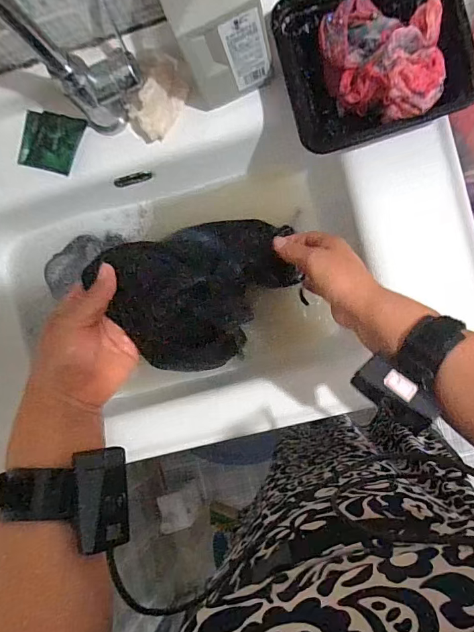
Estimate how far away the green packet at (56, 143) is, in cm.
52.3
